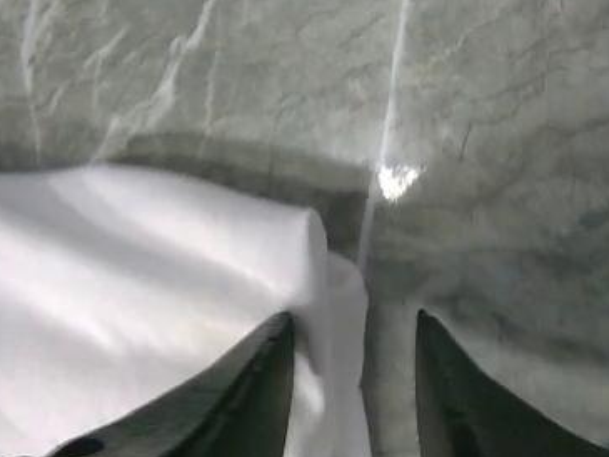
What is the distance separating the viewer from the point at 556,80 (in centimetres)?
11.7

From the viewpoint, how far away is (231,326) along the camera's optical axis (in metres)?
0.159

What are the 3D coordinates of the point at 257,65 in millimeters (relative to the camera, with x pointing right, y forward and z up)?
(-10, 150, 36)

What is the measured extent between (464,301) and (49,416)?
0.116m

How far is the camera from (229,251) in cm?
15.6

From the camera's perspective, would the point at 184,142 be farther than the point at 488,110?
Yes

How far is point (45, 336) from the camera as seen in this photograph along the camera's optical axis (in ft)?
0.593

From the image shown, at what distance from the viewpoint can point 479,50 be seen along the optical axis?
123 mm

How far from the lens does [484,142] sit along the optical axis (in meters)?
0.129

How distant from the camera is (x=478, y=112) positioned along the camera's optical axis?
12.8cm

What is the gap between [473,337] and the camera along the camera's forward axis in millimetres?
150

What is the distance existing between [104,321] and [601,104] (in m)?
0.127

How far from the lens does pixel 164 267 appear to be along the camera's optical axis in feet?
0.540

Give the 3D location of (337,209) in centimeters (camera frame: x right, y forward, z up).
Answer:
(0.8, 15.5, 0.4)

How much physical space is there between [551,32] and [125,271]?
11.3 centimetres

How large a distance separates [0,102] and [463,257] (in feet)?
0.467

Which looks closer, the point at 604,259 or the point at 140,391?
the point at 604,259

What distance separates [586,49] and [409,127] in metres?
0.038

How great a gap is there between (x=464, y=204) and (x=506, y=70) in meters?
0.030

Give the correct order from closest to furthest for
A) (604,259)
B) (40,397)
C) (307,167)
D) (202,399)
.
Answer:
(202,399) → (604,259) → (307,167) → (40,397)

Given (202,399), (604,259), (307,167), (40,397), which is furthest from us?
(40,397)

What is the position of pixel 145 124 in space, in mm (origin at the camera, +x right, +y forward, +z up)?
(-40, 175, 27)
